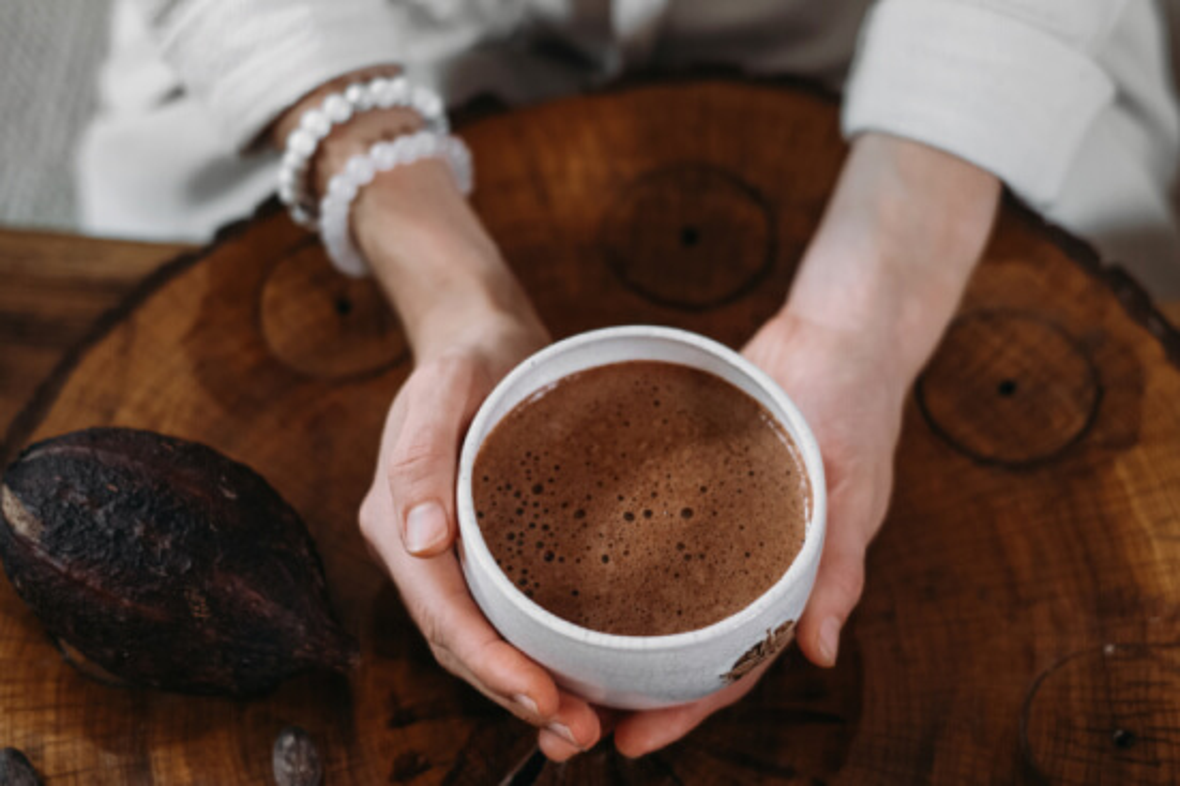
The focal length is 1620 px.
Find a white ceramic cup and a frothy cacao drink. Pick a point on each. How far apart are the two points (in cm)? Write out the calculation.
White ceramic cup: pixel (611, 652), depth ~ 41.8 cm
Frothy cacao drink: pixel (641, 497), depth ~ 45.3 cm
Gap across the image ~ 3.9 cm
Depth gap = 45.3 - 41.8 = 3.5 cm
Straight-line distance = sqrt(gap across the image**2 + depth gap**2) = sqrt(3.9**2 + 3.5**2) = 5.2 cm
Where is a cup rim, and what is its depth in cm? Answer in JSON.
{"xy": [667, 639], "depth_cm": 41.6}
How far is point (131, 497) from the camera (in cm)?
47.9
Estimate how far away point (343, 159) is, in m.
0.591
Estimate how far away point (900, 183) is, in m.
0.576
